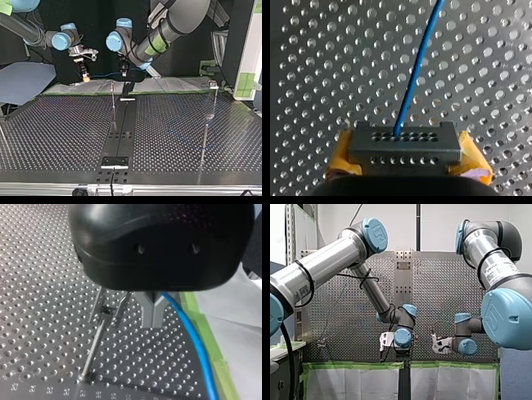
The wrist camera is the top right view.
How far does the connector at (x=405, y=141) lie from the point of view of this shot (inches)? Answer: The depth is 4.7 inches.
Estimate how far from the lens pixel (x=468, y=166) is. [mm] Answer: It's roughly 115 millimetres from the lens.
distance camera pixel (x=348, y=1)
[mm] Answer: Around 315 millimetres.
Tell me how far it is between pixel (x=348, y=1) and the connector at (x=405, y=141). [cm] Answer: The distance is about 23.2 centimetres.
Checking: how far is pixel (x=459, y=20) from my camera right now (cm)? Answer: About 30.3 centimetres.
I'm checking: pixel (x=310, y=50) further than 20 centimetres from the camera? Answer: Yes
